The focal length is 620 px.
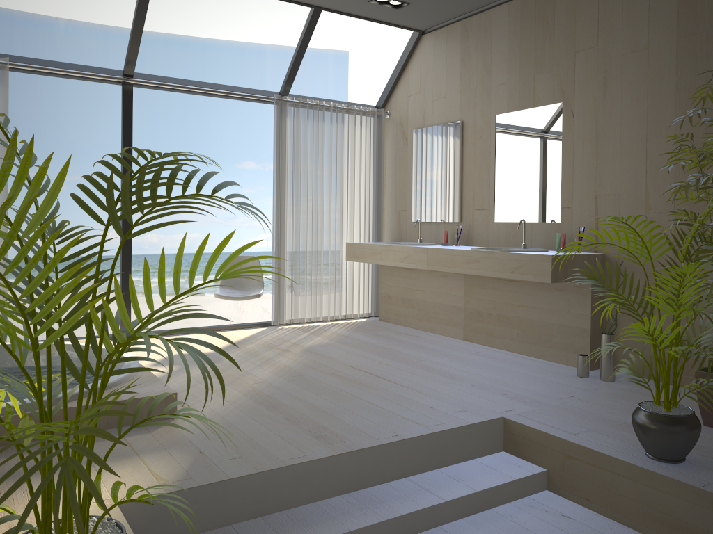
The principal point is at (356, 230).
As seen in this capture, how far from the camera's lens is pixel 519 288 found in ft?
15.0

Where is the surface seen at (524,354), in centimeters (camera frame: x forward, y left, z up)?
(453, -124, -92)

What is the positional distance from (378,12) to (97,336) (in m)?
3.52

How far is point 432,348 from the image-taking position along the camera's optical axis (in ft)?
15.6

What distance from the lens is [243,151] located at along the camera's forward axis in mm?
15674

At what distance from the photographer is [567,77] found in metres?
4.39

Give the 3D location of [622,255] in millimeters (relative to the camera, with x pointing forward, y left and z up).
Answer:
(4022, -1733, -166)

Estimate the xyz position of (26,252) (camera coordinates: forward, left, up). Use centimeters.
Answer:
(113, 61, -4)

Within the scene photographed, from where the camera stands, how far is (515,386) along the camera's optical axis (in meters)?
3.64

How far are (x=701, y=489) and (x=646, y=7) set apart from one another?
2921 millimetres

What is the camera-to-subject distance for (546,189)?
4541 mm

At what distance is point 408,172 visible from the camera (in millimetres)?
5922

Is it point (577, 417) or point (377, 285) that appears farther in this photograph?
point (377, 285)

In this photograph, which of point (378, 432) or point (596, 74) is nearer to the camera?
point (378, 432)

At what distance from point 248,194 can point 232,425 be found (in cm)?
1316

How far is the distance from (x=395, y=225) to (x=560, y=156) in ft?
6.68

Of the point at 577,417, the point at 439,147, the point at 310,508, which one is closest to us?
the point at 310,508

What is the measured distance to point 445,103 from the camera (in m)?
5.47

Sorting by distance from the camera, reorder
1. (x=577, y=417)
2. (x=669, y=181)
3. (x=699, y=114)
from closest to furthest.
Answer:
(x=699, y=114) < (x=577, y=417) < (x=669, y=181)

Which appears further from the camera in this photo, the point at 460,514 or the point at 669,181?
the point at 669,181

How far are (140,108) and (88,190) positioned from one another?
47.0 ft

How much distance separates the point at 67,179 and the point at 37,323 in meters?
14.1

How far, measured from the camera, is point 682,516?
91.1 inches
